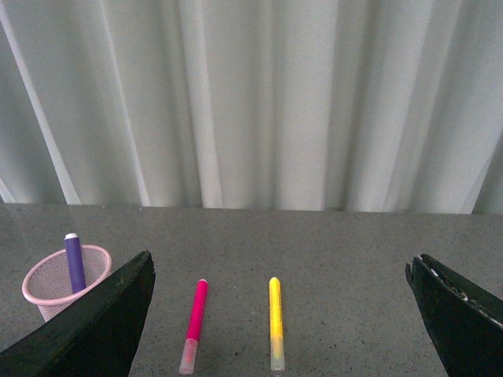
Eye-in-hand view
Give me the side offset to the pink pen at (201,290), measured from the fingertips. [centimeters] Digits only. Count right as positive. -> -7.9
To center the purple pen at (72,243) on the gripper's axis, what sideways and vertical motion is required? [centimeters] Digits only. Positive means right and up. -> -21.8, -16.5
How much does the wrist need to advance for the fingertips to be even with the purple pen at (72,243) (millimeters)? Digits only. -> 208
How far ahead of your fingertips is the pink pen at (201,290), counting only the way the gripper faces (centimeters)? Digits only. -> 23.4
